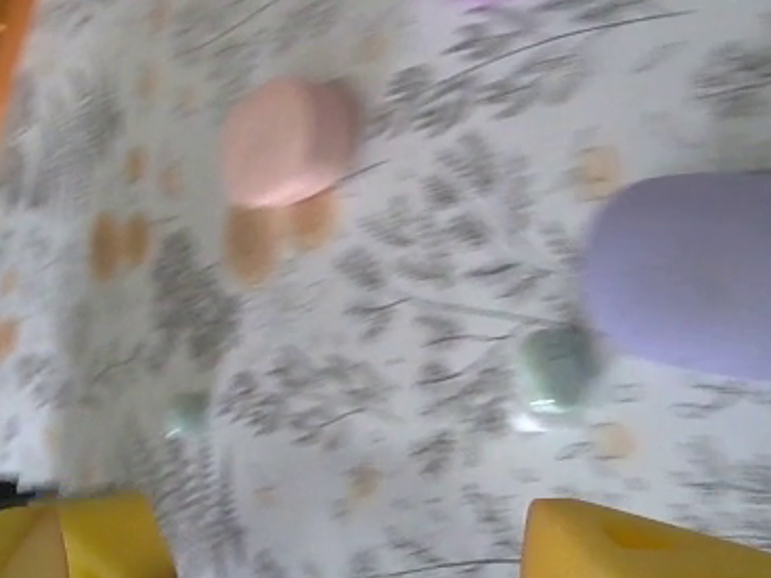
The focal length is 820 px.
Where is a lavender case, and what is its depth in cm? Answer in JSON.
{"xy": [738, 275], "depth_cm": 15.3}
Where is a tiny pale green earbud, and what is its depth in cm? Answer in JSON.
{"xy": [562, 363], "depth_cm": 20.4}
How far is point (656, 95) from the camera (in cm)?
19.6
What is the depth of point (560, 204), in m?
0.218
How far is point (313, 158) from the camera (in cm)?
27.3
